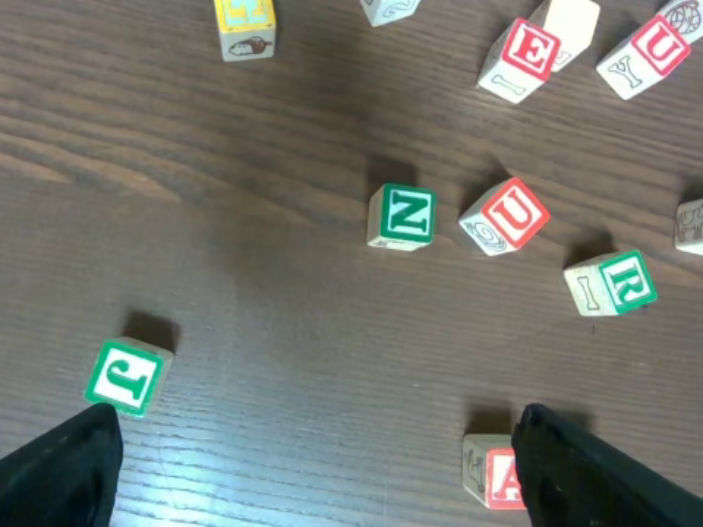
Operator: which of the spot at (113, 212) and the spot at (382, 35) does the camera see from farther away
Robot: spot at (382, 35)
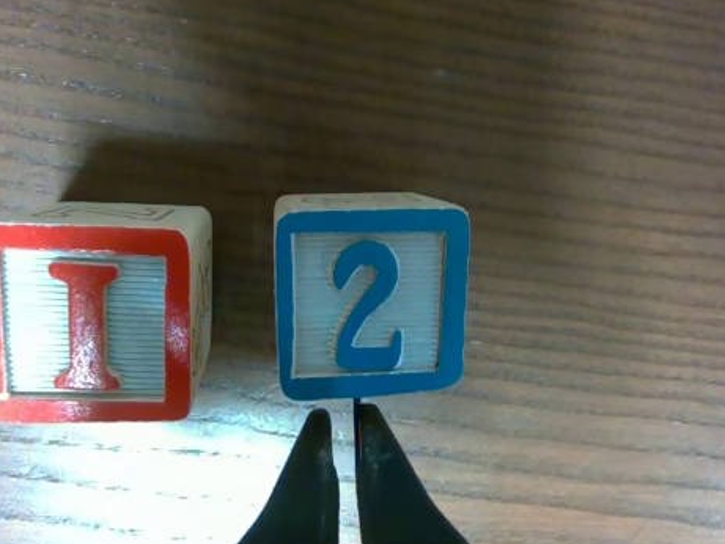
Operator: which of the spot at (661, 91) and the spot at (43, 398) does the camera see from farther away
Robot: spot at (661, 91)
